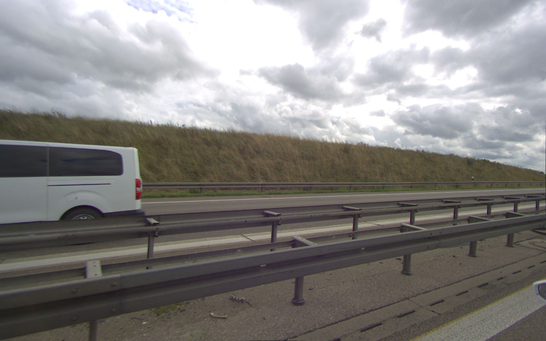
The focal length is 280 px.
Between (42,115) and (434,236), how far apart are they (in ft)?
93.5

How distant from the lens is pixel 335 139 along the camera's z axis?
39.8 m

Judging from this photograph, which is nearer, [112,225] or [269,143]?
[112,225]

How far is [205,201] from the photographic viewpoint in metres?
6.61

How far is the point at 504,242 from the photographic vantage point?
19.9 ft

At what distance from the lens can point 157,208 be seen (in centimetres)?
591

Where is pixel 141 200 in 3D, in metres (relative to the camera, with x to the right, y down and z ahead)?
(-2.74, 0.55, 5.74)

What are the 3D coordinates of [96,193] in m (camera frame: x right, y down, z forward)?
(-3.39, 0.39, 5.33)

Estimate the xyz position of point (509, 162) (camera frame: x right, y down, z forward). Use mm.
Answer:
(63496, -2478, 75903)

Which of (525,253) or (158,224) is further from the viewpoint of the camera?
(525,253)

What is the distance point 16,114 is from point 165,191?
23773 mm

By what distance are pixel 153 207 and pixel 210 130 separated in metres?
25.2

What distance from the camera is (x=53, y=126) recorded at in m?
21.8

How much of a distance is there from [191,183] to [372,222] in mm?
5149

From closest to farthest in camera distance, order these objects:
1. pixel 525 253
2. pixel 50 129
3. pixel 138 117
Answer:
pixel 525 253 → pixel 50 129 → pixel 138 117

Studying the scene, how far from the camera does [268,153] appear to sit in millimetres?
29732

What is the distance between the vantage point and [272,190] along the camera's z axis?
59.4 feet

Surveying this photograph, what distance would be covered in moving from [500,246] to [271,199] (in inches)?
353

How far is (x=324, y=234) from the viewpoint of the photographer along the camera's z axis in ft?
20.8

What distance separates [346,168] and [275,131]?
9.67 metres

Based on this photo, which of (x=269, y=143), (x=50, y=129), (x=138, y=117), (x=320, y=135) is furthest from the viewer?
(x=320, y=135)

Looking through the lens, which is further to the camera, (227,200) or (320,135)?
(320,135)

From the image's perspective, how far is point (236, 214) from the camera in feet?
16.2
